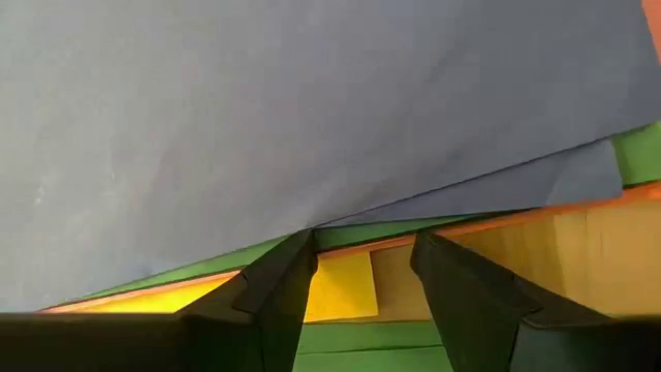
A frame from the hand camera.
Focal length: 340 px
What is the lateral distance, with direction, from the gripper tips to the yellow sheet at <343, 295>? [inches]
Left by 0.3 inches
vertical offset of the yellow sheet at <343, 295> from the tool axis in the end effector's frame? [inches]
Down by 0.6 inches
